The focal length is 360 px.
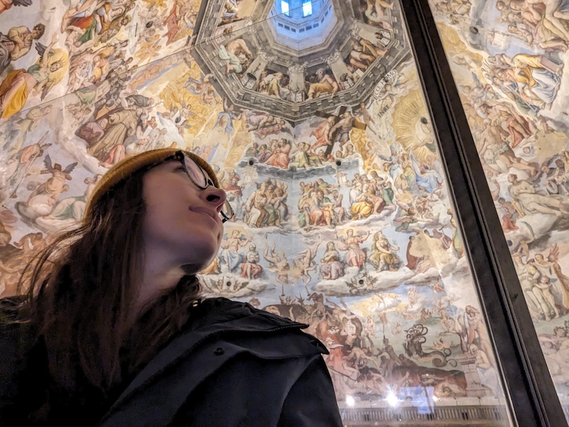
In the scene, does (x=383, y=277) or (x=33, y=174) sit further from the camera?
(x=383, y=277)

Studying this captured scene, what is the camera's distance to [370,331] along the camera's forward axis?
21.8 feet

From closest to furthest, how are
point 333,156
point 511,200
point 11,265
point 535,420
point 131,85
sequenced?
1. point 535,420
2. point 511,200
3. point 11,265
4. point 131,85
5. point 333,156

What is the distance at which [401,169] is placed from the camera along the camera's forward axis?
24.9 feet

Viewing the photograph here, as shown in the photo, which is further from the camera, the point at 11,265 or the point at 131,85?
the point at 131,85

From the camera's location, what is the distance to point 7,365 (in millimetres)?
1072

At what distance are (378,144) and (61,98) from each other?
610cm

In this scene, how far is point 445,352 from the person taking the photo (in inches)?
223

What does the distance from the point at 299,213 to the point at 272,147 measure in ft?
5.70

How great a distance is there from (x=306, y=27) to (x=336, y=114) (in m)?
2.10

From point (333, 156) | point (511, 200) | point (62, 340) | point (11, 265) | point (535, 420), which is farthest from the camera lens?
point (333, 156)

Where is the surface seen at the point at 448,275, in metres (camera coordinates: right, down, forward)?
(2.81, 1.07, 6.14)

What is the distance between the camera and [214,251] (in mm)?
1528

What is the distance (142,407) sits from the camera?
35.5 inches

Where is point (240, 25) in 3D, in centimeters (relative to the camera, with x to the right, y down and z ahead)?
(-87, -369, 704)

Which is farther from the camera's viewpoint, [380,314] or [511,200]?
[380,314]

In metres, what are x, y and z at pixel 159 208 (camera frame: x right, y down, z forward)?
(-0.53, -0.02, 1.54)

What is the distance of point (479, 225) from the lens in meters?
2.58

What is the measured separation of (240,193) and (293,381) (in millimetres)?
7567

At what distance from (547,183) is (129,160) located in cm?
465

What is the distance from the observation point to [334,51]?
8180mm

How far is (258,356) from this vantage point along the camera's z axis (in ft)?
3.47

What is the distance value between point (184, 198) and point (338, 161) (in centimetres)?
724
